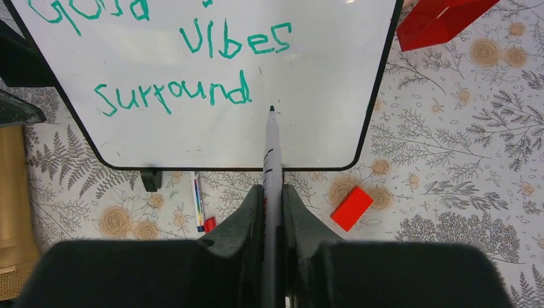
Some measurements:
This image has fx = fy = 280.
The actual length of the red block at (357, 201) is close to 5.0 cm.
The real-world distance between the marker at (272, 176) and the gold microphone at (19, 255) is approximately 34.4 cm.
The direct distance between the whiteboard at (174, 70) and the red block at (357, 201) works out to 24.7 cm.
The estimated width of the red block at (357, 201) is 2.8 cm.
